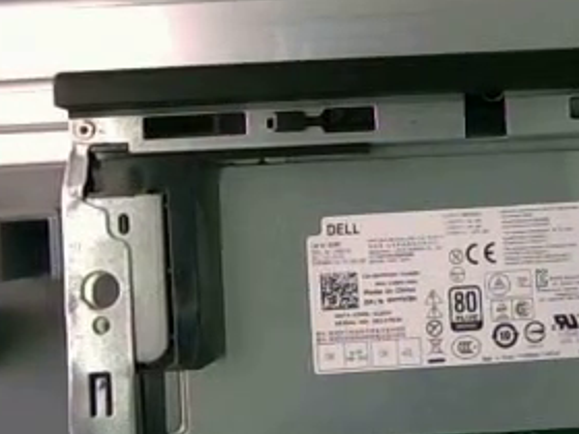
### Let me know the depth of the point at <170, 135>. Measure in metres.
0.218

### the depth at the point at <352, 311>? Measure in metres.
0.222

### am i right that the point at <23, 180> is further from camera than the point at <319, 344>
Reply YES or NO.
YES

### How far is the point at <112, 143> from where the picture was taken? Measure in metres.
0.220

